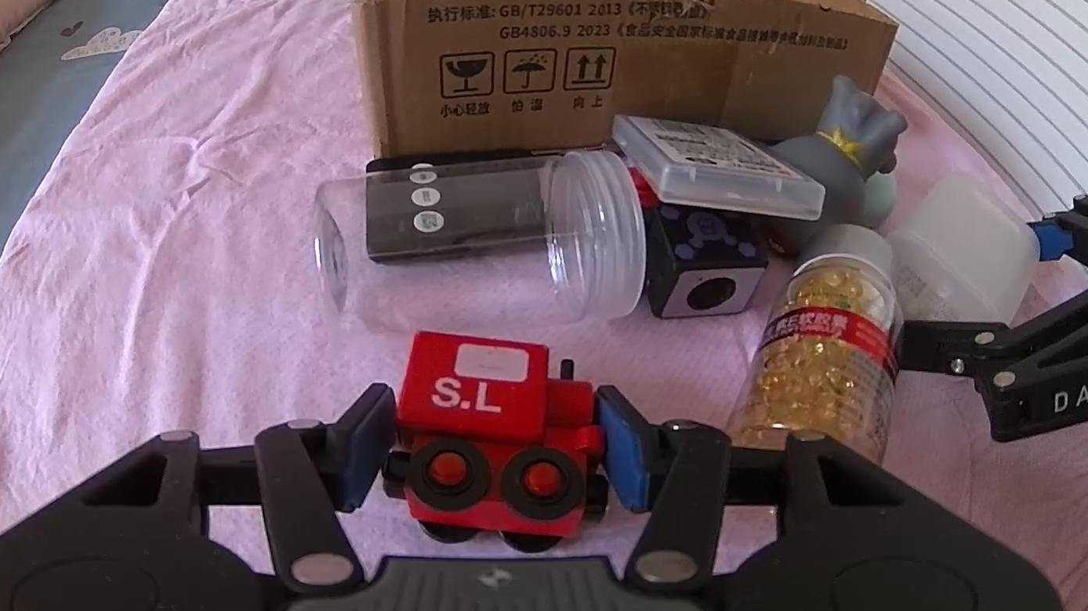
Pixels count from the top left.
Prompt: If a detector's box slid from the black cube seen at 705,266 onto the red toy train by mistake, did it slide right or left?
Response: left

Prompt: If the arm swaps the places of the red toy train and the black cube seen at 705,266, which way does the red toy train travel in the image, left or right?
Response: right

